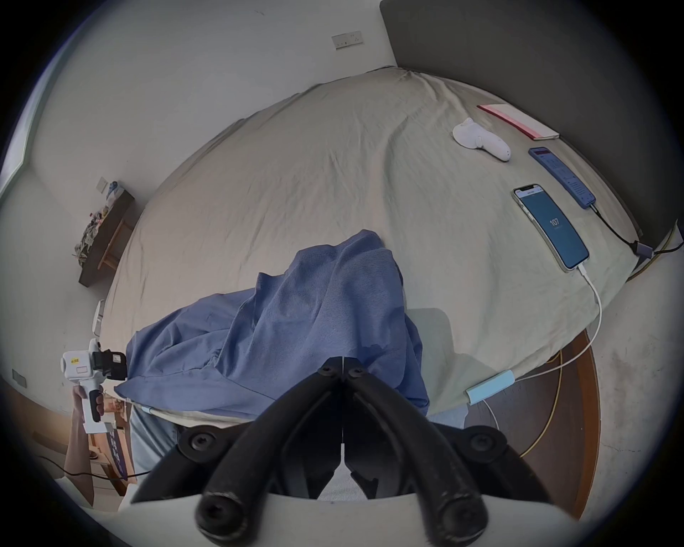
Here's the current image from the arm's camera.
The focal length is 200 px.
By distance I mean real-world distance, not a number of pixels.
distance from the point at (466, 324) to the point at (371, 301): 10.6 cm.
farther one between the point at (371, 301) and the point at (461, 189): The point at (461, 189).
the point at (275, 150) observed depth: 48.7 cm.
